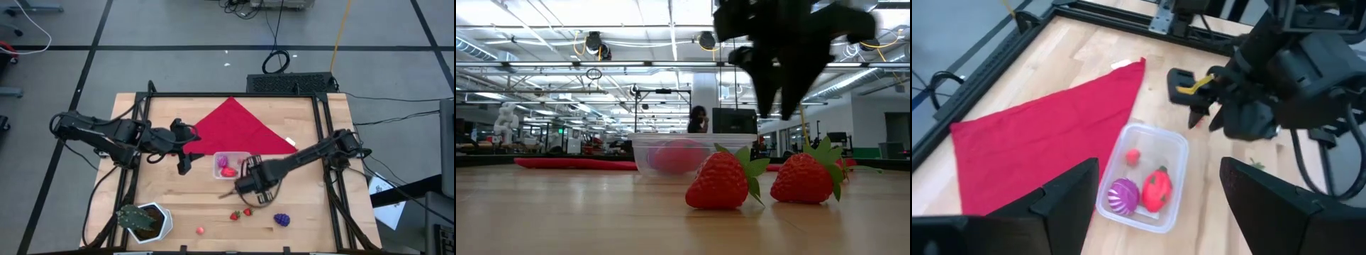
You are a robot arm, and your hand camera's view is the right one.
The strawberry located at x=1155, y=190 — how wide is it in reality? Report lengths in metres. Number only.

0.048

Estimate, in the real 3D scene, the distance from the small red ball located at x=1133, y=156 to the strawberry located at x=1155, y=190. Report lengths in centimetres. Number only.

8.7

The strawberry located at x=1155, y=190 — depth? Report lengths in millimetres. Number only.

359

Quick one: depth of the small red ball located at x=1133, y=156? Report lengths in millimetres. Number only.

422

